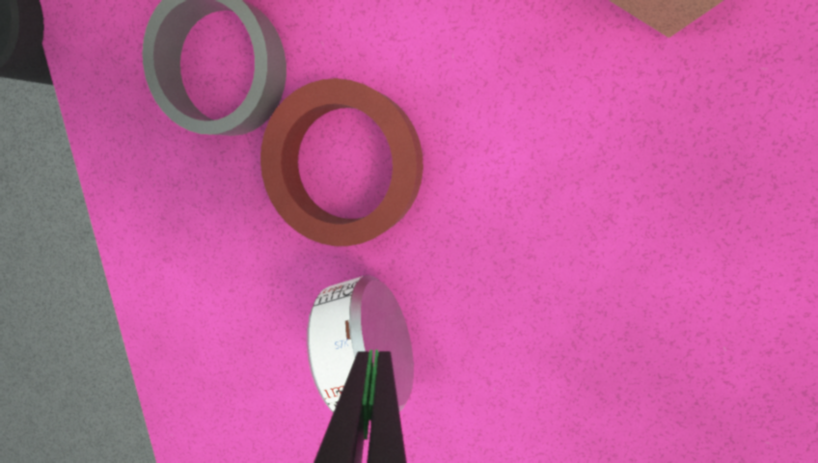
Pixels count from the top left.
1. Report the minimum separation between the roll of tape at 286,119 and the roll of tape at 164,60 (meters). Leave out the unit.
0.012
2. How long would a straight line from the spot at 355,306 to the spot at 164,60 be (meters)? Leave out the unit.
0.220
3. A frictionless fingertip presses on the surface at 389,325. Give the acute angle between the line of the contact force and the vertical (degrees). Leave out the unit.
90
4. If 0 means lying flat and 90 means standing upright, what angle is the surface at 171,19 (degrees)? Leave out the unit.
89
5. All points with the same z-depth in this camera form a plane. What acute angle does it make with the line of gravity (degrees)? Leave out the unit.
74
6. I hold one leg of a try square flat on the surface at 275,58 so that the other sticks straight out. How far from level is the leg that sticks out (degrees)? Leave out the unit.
0
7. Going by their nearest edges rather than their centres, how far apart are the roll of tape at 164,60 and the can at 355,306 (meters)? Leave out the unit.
0.122
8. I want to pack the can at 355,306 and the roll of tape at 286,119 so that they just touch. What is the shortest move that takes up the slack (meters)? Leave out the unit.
0.021
